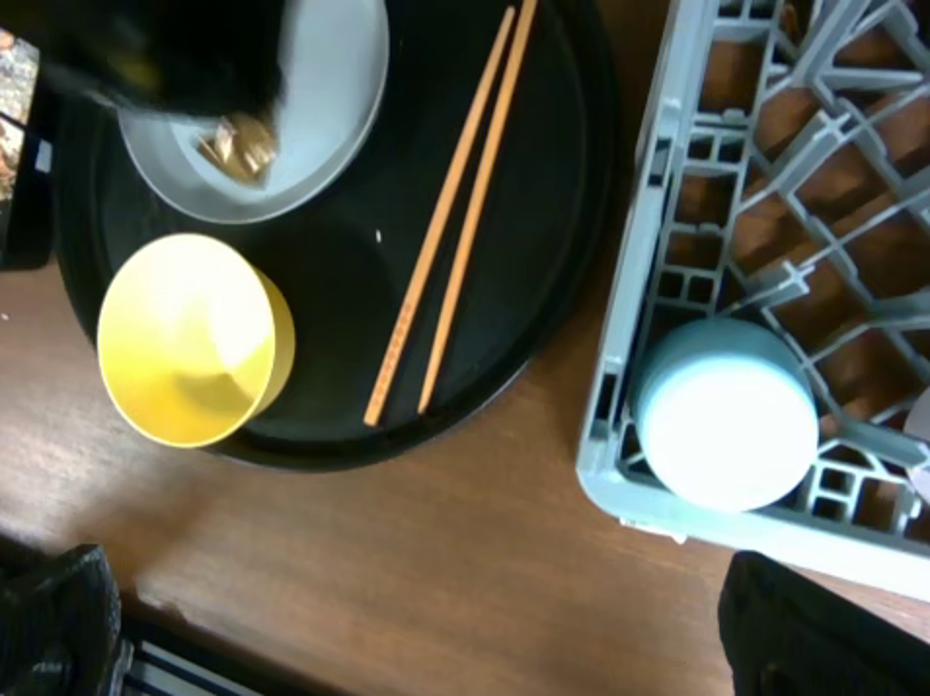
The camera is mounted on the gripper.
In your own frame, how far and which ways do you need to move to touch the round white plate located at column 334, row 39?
5.0 cm left / 8.3 cm up / 34.6 cm forward
